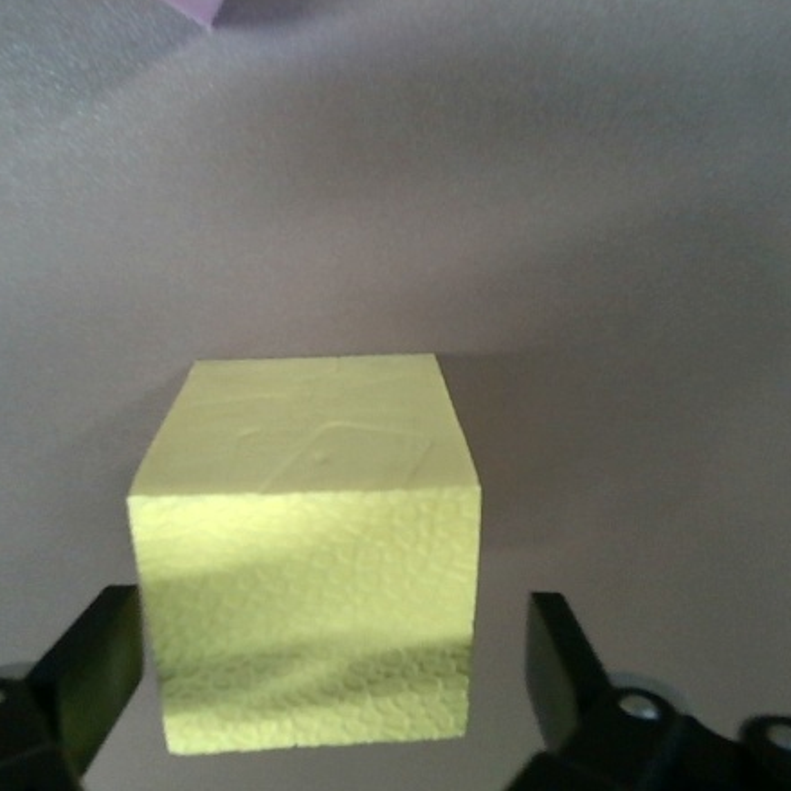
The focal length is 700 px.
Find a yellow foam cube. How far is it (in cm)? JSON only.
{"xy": [309, 548], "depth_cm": 11.9}
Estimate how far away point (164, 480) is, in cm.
11.9
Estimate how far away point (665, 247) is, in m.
0.172
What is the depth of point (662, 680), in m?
0.223
